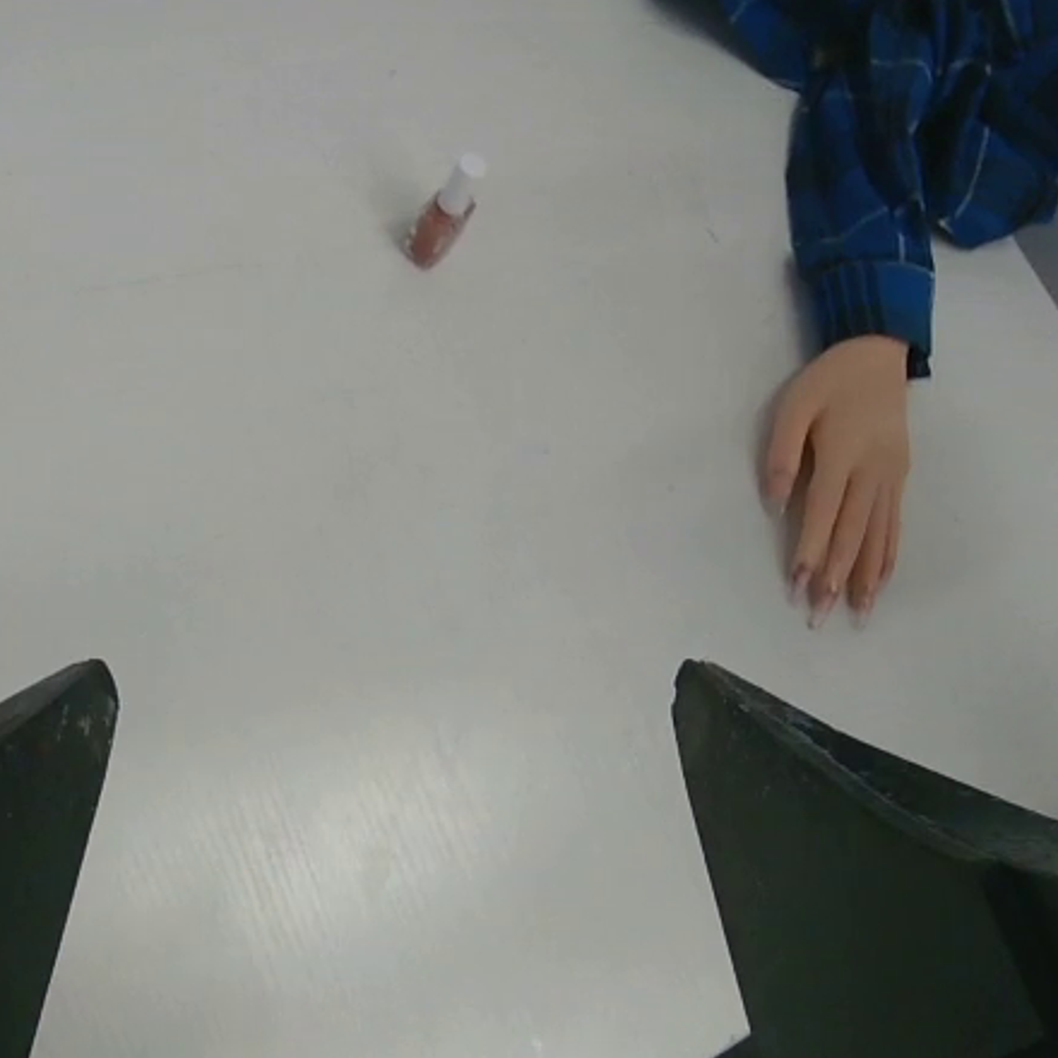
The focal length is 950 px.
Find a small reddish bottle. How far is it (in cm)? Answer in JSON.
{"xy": [448, 212], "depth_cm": 49.9}
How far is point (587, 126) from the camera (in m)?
0.610
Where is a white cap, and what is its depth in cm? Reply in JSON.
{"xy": [470, 169], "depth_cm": 48.2}
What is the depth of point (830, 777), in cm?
9.9
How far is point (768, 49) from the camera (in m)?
0.681
